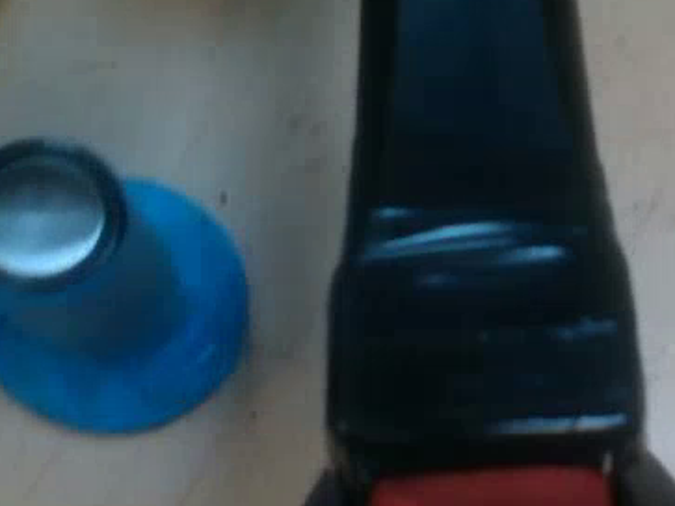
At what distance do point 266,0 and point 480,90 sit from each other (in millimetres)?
153

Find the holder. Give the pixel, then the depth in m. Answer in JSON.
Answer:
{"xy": [119, 317], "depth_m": 0.188}

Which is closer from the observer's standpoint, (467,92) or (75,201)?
(467,92)

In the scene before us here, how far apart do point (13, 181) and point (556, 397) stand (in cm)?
10.3

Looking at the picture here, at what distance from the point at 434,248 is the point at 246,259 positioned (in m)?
0.143

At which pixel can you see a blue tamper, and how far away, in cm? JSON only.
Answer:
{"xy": [90, 292], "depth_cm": 17.1}

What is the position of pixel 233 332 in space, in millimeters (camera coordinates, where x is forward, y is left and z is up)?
(223, 20, -16)

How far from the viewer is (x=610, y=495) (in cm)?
9.7

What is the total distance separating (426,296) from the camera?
95 millimetres

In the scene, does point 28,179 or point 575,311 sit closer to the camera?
point 575,311

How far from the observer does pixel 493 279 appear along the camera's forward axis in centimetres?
9.5

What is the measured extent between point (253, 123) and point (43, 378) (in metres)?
0.069

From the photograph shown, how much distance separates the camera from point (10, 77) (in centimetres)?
24.7

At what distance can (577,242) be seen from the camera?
9.8cm

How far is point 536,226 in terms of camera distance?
9.8cm

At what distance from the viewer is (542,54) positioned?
10.8 centimetres

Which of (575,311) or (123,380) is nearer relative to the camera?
(575,311)

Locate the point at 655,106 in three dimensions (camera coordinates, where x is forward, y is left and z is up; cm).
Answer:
(24.6, -7.0, 3.2)

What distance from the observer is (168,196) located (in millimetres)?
228
